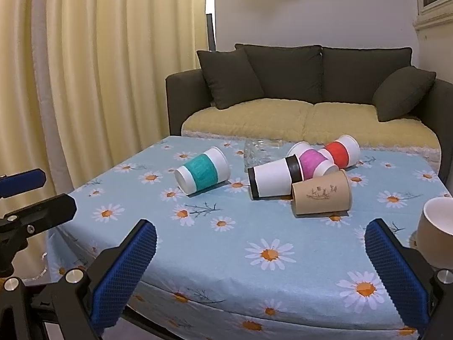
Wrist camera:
<question>When you look at this photo, can you tell me which of the two, the mug seen at x=443, y=249 or the brown cup seen at x=325, y=194, is positioned farther away from the camera that took it?
(a) the brown cup
(b) the mug</question>
<answer>(a) the brown cup</answer>
<question>distance the brown cup seen at x=325, y=194 and the mug seen at x=443, y=249
(a) 10.7 cm
(b) 5.9 cm
(c) 19.5 cm
(d) 35.6 cm</question>
<answer>(c) 19.5 cm</answer>
<question>Before I do anything, I need to know how wide the brown cup seen at x=325, y=194 is.
(a) 5.8 cm
(b) 3.2 cm</question>
<answer>(a) 5.8 cm</answer>
